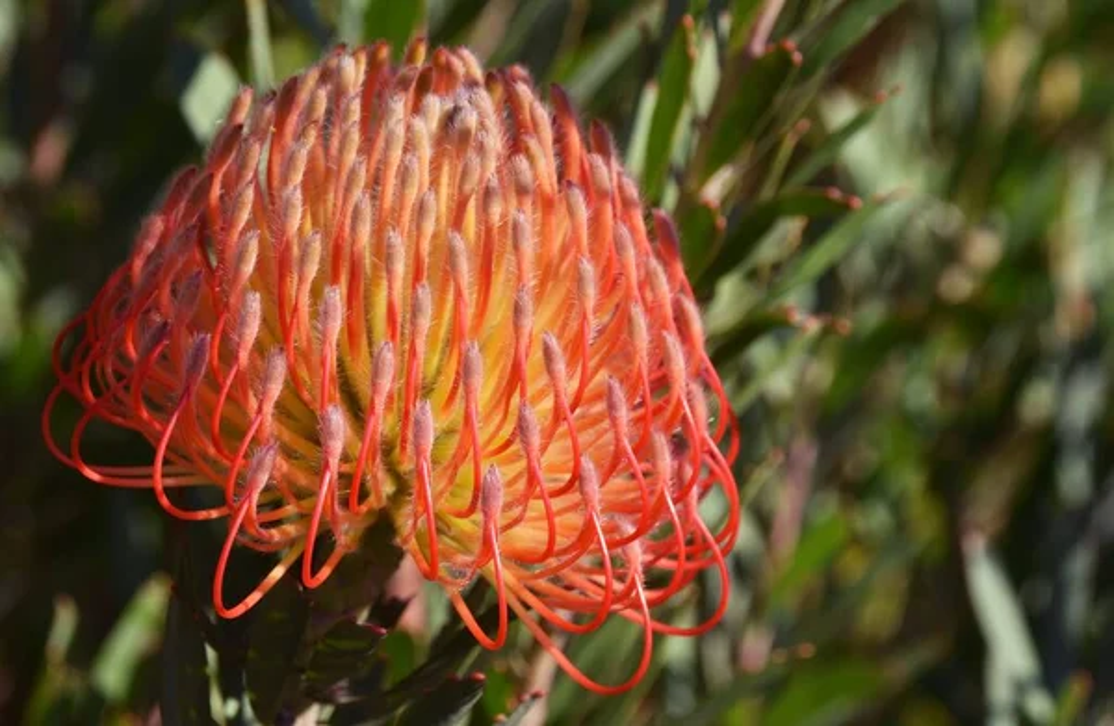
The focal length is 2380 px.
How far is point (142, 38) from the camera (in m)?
0.515
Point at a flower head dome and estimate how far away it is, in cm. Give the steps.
Pixel: (418, 350)
Edge pixels: (145, 227), (736, 494)
Apparent span = sqrt((736 - 145)^2 + (494 - 227)^2) = 649 px
Actual span ≈ 9.4 cm
Distance = focal length * actual span / apparent span = 2380 * 9.4 / 649 = 34.5 cm
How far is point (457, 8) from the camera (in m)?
0.464
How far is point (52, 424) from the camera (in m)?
0.513
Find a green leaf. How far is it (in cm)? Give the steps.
Pixel: (669, 104)
Edge pixels: (648, 197), (687, 15)
Apparent span = sqrt((687 - 648)^2 + (197 - 15)^2) = 186 px
Actual span ≈ 3.1 cm
Distance = focal length * actual span / apparent span = 2380 * 3.1 / 186 = 39.7 cm
